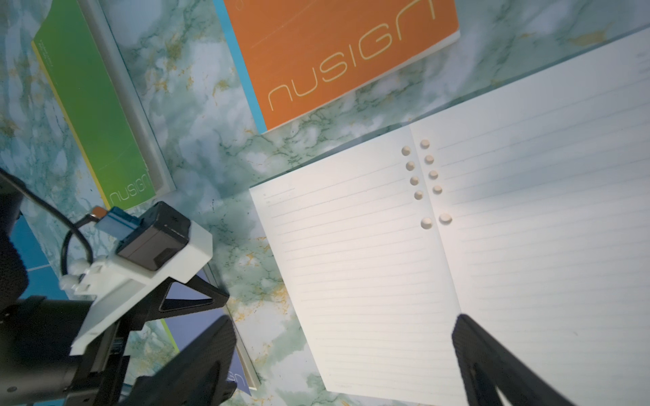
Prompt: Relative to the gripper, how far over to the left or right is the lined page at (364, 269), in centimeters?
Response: Right 2.3 cm.

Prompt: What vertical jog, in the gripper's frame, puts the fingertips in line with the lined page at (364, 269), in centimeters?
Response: Down 3.9 cm.

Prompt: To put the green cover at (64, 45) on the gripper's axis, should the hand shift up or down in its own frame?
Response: Up.

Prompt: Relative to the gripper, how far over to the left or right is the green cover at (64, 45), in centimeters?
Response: Left 29.0 cm.

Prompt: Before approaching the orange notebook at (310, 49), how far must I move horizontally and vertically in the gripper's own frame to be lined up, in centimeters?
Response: Left 1.8 cm, up 10.4 cm.

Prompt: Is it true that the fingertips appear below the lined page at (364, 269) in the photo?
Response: Yes.

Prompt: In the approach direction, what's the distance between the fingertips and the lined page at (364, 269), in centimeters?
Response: 7.5 cm.

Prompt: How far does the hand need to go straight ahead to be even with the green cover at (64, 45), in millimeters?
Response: 219 mm.

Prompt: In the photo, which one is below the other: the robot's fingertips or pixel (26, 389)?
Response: Pixel (26, 389).

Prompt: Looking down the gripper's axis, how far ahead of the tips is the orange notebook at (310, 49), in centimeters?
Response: 11.6 cm.

